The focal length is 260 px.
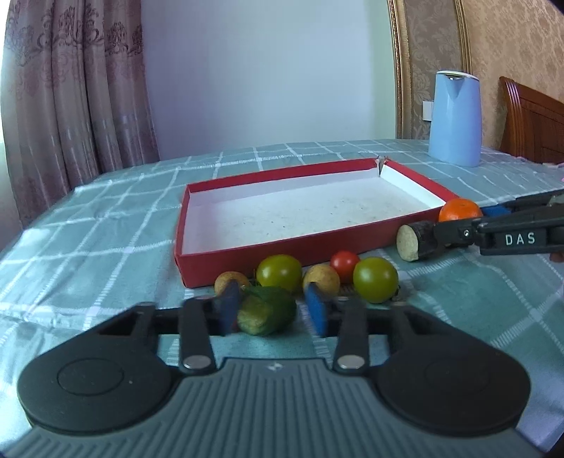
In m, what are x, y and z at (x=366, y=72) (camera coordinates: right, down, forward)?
(0.434, -0.714, 1.044)

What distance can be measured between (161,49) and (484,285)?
154.7 cm

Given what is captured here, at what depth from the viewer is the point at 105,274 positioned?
0.238 meters

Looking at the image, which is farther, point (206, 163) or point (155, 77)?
point (155, 77)

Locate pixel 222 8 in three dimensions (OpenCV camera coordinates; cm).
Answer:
(-26.2, -106.8, 96.1)

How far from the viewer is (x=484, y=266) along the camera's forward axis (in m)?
0.201

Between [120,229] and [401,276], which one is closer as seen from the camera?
[401,276]

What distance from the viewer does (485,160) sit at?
571 mm

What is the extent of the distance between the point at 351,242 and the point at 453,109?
53.4 cm

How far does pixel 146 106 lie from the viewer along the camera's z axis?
1.222 m

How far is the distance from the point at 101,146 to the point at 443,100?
1.236m

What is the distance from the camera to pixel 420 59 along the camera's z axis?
877mm

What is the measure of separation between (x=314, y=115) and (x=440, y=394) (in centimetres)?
128.2

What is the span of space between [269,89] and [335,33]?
431 millimetres

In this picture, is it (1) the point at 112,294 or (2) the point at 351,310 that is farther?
(1) the point at 112,294

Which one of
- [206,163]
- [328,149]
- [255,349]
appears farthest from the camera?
[328,149]

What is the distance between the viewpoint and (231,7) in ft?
3.151

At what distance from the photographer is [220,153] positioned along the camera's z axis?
28.24 inches

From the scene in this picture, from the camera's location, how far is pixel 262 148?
2.365 ft

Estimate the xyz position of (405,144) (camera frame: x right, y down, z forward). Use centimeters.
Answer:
(40.1, -24.2, 71.5)

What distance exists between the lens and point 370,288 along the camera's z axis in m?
0.177

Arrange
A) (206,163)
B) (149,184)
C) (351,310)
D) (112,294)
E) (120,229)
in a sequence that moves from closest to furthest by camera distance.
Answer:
(351,310), (112,294), (120,229), (149,184), (206,163)
